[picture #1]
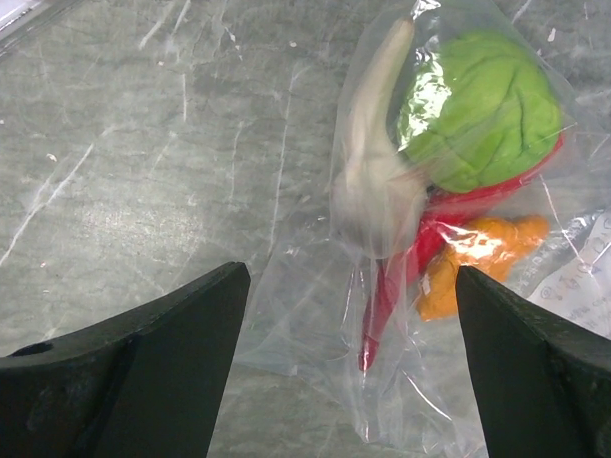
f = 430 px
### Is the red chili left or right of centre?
Right.

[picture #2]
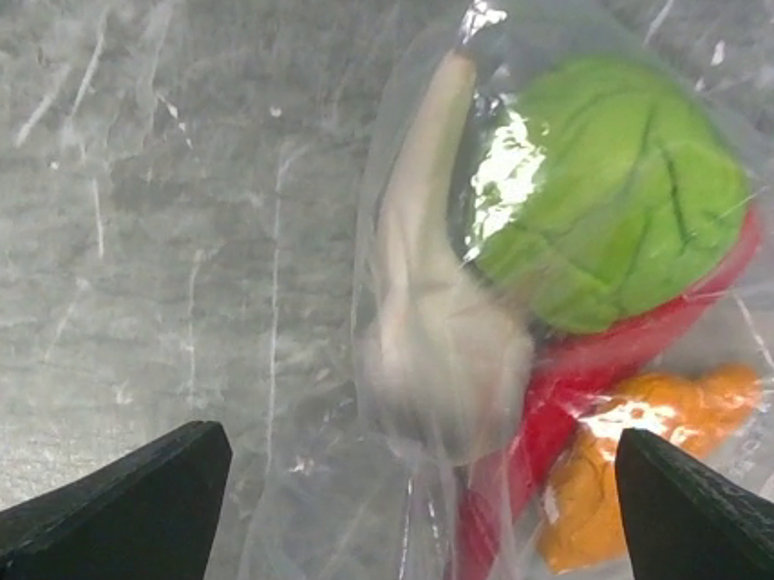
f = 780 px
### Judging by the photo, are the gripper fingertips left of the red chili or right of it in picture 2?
Left.

